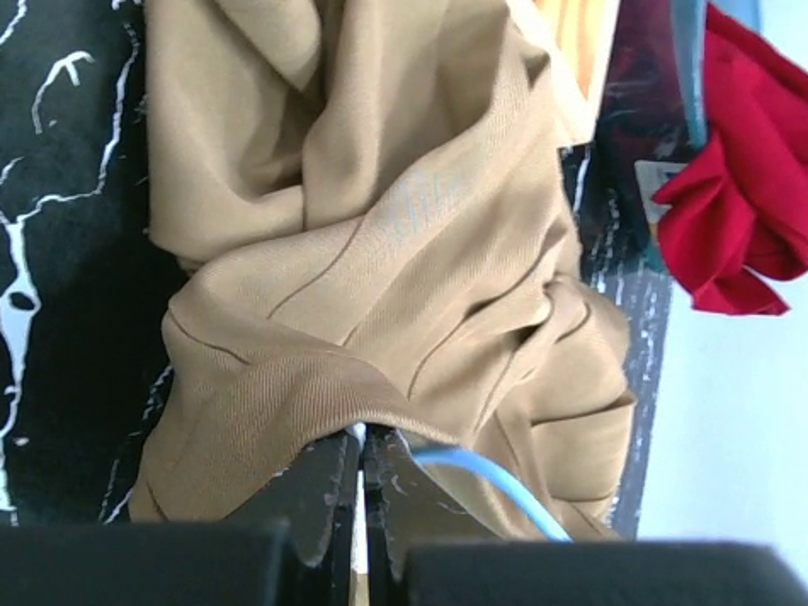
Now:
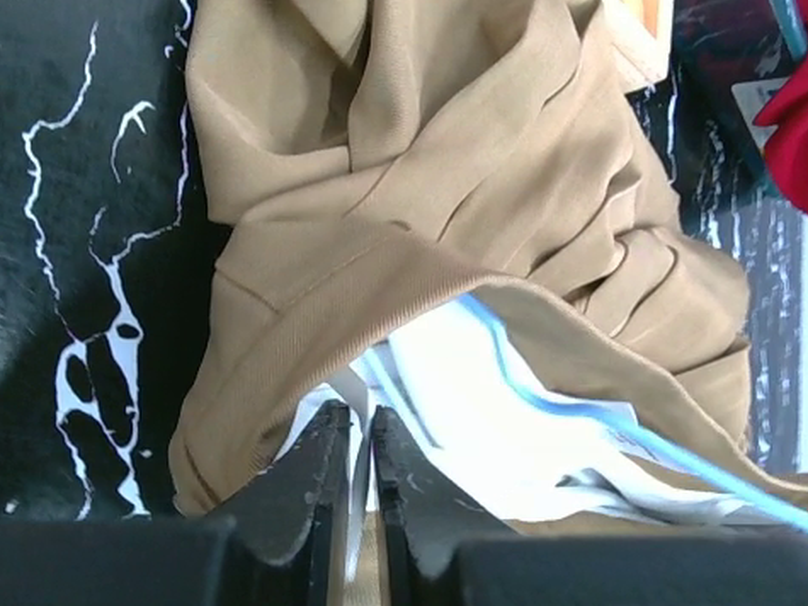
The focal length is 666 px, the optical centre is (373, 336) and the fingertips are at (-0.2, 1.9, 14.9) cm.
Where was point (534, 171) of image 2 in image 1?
[477, 222]
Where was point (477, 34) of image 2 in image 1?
[436, 85]
